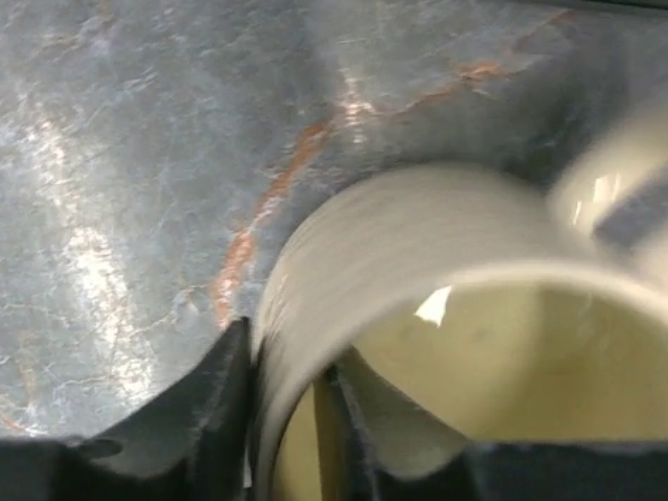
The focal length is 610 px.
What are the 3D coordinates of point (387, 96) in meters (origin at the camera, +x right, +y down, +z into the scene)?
(0.014, -0.043, 0.174)

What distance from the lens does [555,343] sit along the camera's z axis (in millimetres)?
170

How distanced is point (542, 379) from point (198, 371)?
0.339 ft

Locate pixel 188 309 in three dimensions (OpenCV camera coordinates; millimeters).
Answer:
(-45, 18, 186)

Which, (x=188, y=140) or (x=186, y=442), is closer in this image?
(x=186, y=442)

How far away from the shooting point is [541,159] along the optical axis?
183 millimetres

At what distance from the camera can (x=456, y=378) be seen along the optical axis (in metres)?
0.179

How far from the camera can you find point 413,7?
0.168 meters

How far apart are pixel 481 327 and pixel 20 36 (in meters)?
0.151

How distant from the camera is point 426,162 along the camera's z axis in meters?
0.180

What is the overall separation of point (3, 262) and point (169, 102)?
0.070 m

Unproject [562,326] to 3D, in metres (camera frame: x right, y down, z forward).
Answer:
(0.061, 0.020, 0.168)

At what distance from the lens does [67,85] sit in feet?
0.541

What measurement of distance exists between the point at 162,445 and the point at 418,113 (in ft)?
0.420

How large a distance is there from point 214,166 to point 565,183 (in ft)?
0.332

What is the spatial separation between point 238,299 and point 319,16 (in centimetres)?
8.5

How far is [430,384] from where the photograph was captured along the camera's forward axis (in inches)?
7.06

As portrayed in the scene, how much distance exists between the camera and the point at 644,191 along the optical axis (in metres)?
0.190

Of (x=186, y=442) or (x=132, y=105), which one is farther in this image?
(x=132, y=105)

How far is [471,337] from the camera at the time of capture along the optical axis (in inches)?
7.06

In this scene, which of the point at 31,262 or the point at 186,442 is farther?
the point at 31,262
